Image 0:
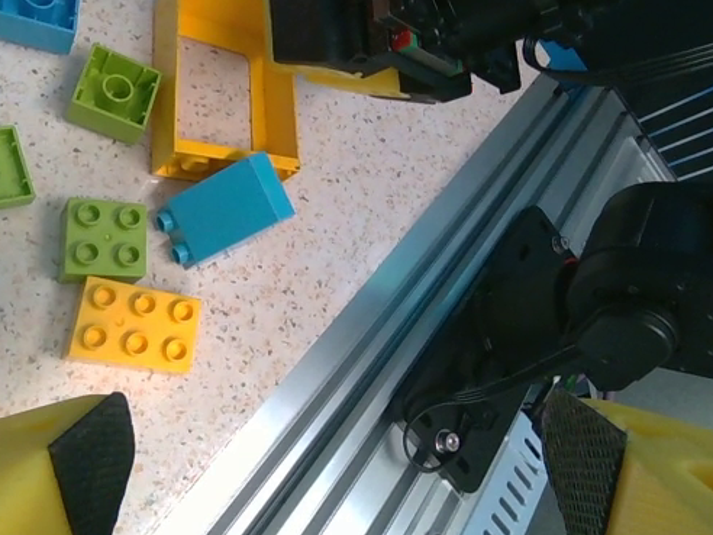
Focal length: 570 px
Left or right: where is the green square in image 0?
left
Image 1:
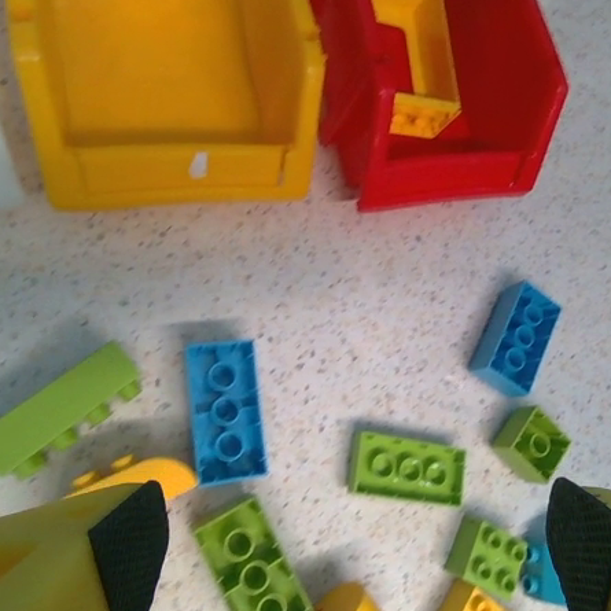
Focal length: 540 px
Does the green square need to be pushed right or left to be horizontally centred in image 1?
left
